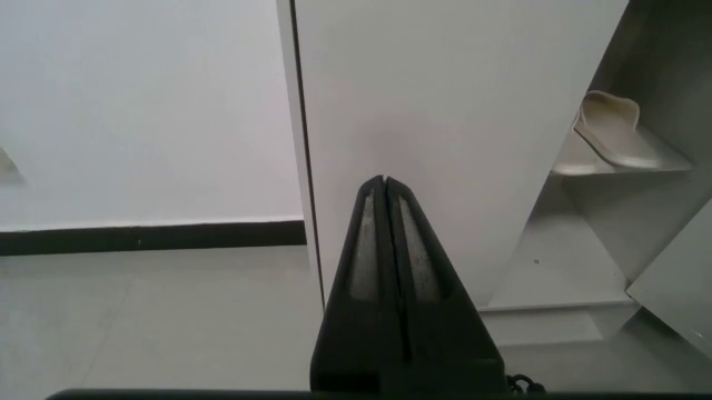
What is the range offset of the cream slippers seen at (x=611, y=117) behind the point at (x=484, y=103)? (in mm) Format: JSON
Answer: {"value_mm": 206}
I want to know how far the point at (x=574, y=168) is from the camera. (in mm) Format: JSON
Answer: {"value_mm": 419}
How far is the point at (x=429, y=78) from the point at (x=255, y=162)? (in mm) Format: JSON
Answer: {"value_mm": 448}
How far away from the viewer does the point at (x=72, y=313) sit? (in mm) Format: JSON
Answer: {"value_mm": 689}
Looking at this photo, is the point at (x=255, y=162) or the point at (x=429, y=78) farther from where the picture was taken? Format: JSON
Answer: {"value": "point at (x=255, y=162)"}
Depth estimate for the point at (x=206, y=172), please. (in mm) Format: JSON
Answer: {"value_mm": 668}
